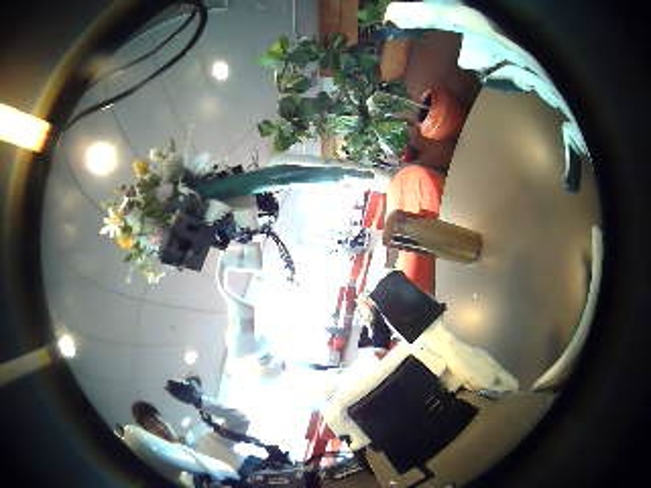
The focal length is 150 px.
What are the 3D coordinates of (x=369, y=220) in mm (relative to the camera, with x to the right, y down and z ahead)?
(1157, -473, 3543)

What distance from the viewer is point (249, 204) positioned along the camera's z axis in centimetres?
21.6

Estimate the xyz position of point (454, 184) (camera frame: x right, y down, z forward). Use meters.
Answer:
(0.500, -0.211, 0.433)

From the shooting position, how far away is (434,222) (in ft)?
1.064

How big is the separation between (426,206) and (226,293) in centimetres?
162.6

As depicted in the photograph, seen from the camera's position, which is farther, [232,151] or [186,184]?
[232,151]

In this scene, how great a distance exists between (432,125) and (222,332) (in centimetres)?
437.0

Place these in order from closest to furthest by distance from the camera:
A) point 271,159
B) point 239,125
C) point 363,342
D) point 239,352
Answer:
point 239,352
point 363,342
point 239,125
point 271,159

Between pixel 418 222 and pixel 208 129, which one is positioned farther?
pixel 208 129

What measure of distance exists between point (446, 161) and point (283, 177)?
2221mm

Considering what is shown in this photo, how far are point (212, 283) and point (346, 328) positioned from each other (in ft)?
12.290

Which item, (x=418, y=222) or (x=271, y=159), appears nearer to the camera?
(x=418, y=222)

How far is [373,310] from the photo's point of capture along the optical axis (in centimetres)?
108.0

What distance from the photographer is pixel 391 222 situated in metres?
0.346

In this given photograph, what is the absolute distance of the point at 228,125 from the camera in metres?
1.791

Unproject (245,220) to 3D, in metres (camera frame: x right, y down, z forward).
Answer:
(-0.114, -0.030, 0.217)

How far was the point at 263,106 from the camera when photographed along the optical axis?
90.31 inches

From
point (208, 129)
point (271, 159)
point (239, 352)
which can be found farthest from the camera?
point (271, 159)

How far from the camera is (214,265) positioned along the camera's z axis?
2.109 m

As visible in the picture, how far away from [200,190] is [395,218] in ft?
1.274

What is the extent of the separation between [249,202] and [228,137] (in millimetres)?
2637

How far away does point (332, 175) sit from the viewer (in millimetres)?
181

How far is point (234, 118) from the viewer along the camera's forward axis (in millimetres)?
1845
